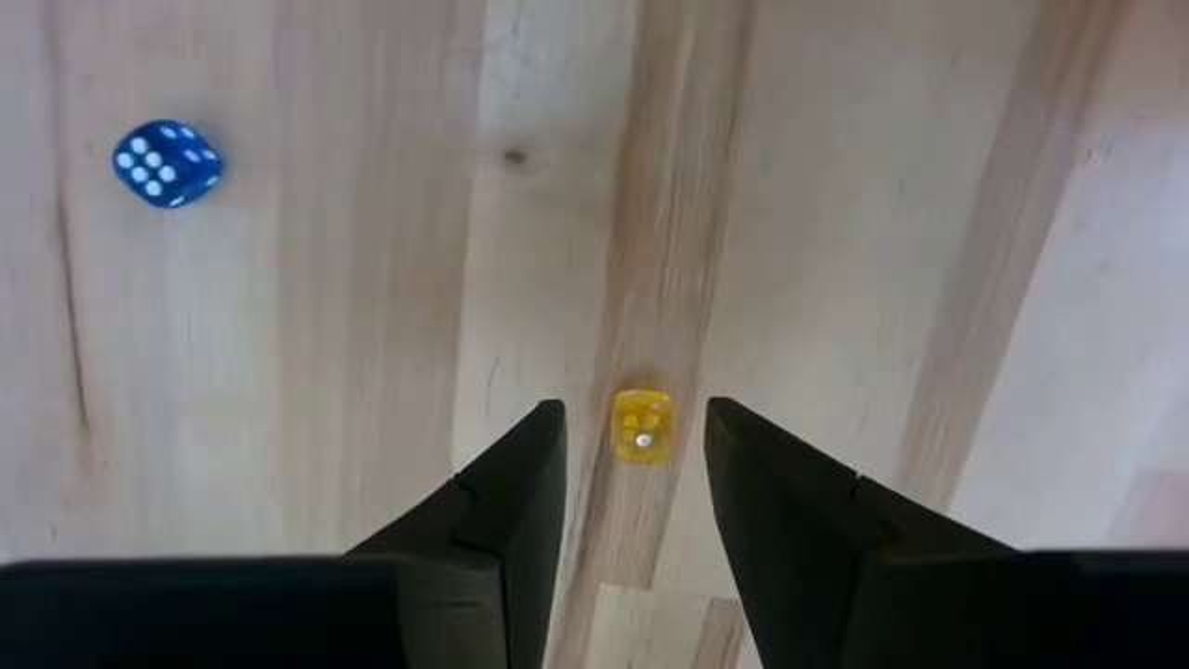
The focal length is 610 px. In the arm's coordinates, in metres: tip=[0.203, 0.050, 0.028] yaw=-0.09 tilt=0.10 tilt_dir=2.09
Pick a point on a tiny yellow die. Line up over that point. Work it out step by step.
Tiny yellow die: at (641, 422)
Spot straight below the gripper: (643, 366)
Error right in the picture ≈ 0.000 m
Error up in the picture ≈ -0.013 m
Picture right, in the arm's axes = (cos(yaw), sin(yaw)) = (cos(-0.09), sin(-0.09)) = (0.996, -0.090)
Picture up, in the arm's axes = (-sin(yaw), cos(yaw)) = (0.090, 0.996)
Move = error right × picture right + error up × picture up = 0.000 × (0.996, -0.090) + (-0.013) × (0.090, 0.996) = (-0.001, -0.013) m
New position = tip + move = (0.203, 0.050) + (-0.001, -0.013) = (0.202, 0.037) m
Length of the move = √((-0.001)² + (-0.013)²) = 0.013 m
Lined up to begin with (within 0.02 m)? 0.013 < 0.02, so yes
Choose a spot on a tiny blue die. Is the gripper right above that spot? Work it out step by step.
Tiny blue die: at (169, 160)
Spot straight below the gripper: (643, 366)
Error right in the picture ≈ -0.099 m
Error up in the picture ≈ 0.047 m
Picture right, in the arm's axes = (cos(yaw), sin(yaw)) = (cos(-0.09), sin(-0.09)) = (0.996, -0.090)
Picture up, in the arm's axes = (-sin(yaw), cos(yaw)) = (0.090, 0.996)
Move = error right × picture right + error up × picture up = -0.099 × (0.996, -0.090) + 0.047 × (0.090, 0.996) = (-0.094, 0.056) m
New position = tip + move = (0.203, 0.050) + (-0.094, 0.056) = (0.109, 0.106) m
Length of the move = √((-0.094)² + 0.056²) = 0.109 m
Lined up (within 0.02 m)? 0.109 ≥ 0.02, so no
